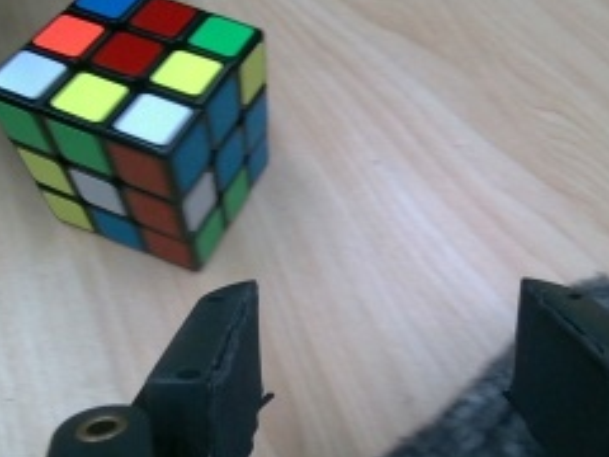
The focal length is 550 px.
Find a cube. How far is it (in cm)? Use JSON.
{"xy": [135, 118], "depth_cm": 13.9}
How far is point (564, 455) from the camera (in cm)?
8.1
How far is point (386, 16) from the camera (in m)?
0.261
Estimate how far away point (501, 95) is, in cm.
23.9
